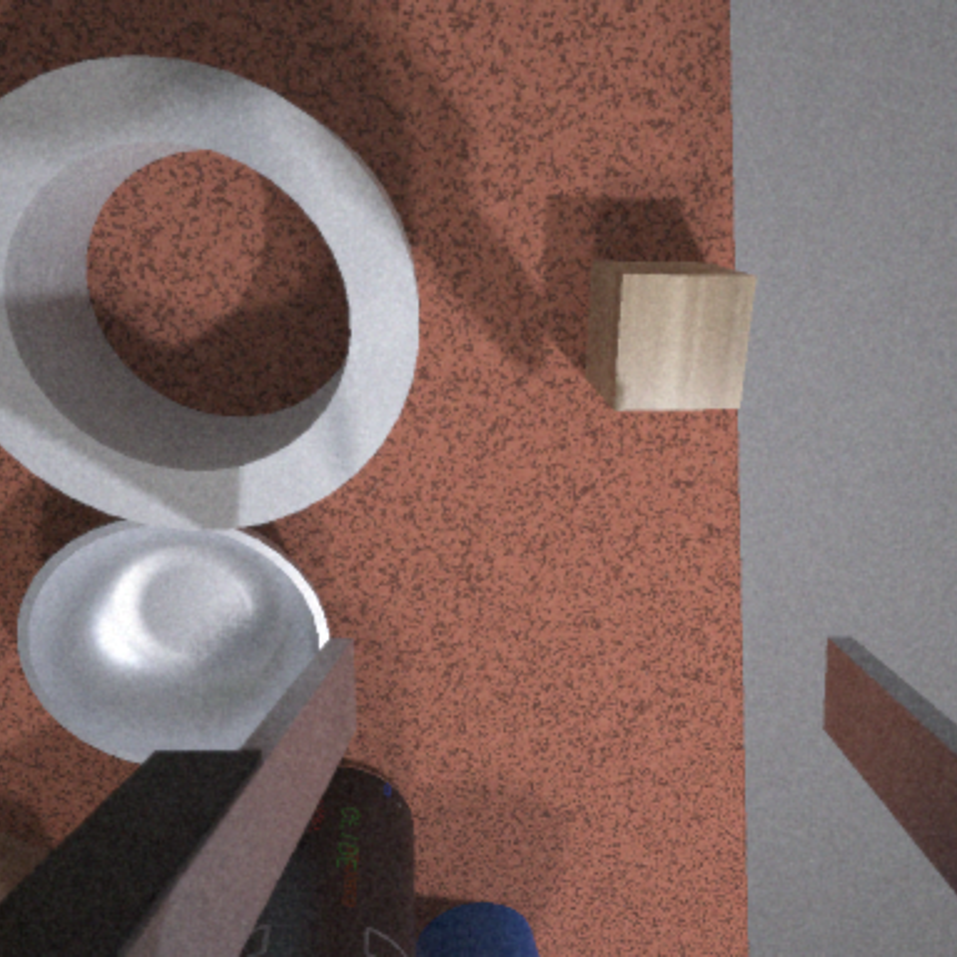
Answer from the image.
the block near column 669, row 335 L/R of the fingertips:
right
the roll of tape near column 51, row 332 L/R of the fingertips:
left
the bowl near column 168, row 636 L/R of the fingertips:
left
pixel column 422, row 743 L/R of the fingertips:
left
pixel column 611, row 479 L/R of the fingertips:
right
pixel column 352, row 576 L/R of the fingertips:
left
